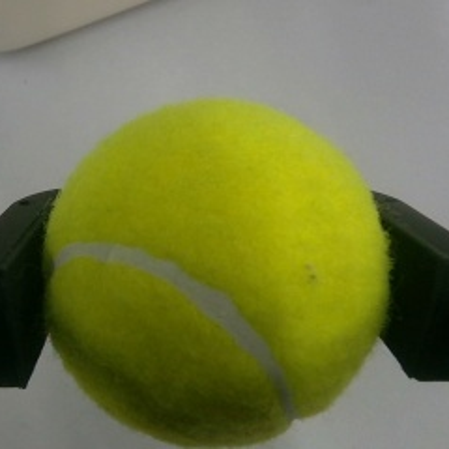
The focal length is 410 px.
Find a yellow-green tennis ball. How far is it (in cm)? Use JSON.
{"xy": [216, 259], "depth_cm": 6.4}
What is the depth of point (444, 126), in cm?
18.8
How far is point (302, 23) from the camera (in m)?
0.192
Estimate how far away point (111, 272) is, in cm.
6.8
